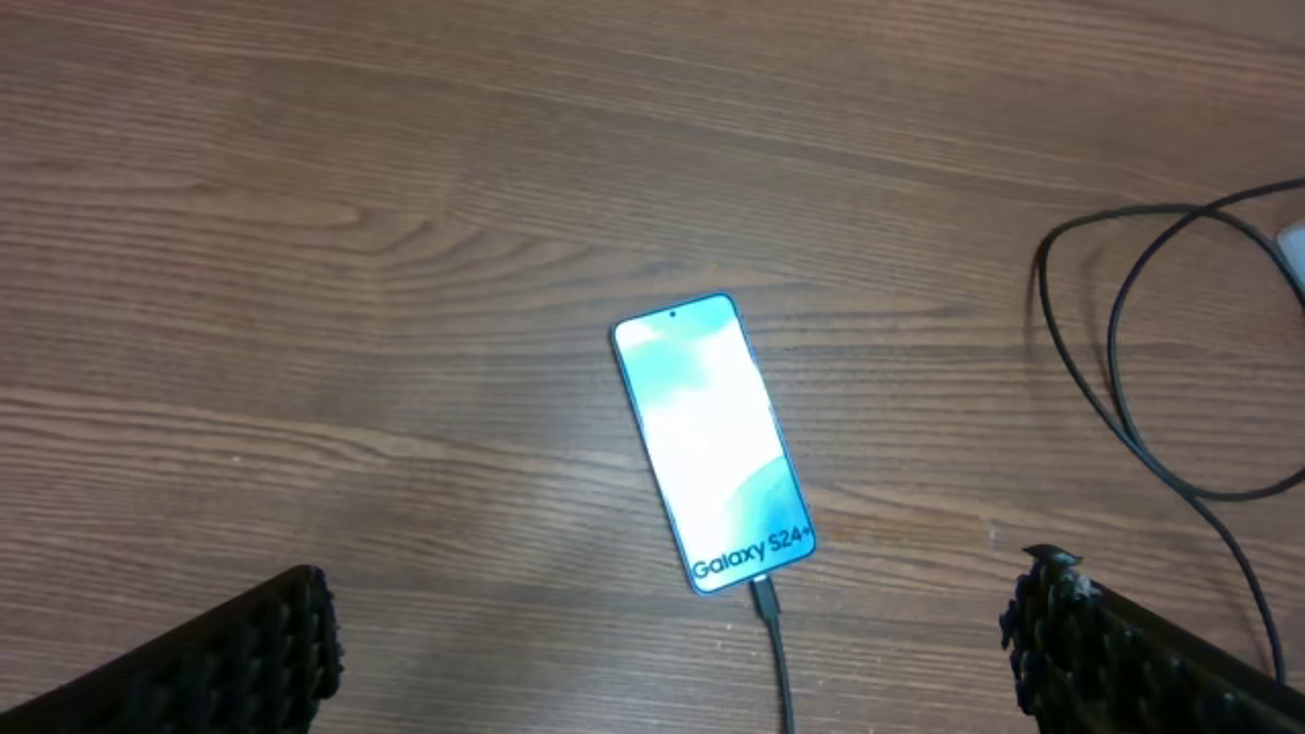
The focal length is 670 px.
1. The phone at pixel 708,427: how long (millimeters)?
156 mm.
